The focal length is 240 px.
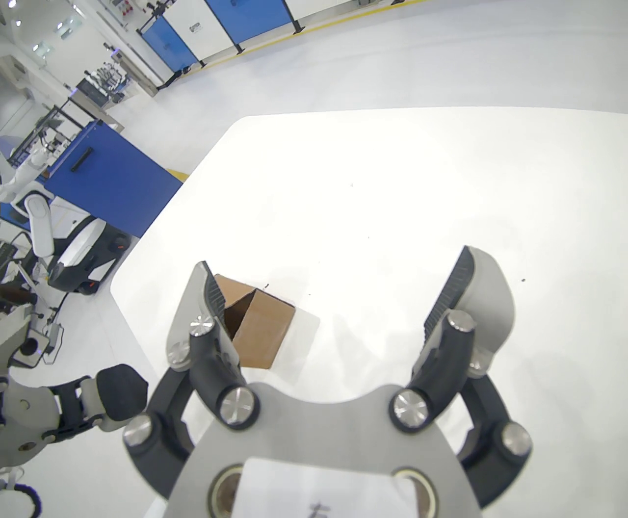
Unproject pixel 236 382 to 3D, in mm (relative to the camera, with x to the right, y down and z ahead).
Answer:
(-25, 39, 64)

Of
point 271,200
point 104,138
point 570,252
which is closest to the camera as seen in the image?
point 570,252

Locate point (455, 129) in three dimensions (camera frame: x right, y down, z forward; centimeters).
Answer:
(19.7, -17.5, 35.4)

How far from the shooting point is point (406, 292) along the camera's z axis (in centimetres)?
26.7

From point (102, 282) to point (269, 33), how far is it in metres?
4.111

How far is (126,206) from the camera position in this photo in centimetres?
118.6

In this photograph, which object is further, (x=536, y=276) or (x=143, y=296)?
(x=143, y=296)

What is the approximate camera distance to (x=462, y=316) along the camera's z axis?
76 mm

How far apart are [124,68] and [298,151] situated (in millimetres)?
7127

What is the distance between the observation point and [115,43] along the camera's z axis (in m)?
4.333

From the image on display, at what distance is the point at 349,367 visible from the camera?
0.252 meters

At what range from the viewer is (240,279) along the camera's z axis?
37.9cm

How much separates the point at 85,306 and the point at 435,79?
10.887 ft

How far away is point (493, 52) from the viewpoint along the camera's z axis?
4.500 ft

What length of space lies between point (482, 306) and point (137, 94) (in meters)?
7.891

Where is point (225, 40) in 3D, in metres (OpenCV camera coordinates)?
(-1.694, -3.458, 3.761)

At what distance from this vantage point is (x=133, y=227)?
1.234 metres

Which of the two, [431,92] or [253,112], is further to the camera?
[253,112]

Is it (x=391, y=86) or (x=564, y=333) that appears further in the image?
(x=391, y=86)

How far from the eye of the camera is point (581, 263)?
0.215 metres

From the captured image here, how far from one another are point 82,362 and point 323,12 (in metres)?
4.359

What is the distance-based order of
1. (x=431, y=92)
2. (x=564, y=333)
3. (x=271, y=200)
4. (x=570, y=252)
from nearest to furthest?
(x=564, y=333) < (x=570, y=252) < (x=271, y=200) < (x=431, y=92)

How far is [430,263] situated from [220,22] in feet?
16.839
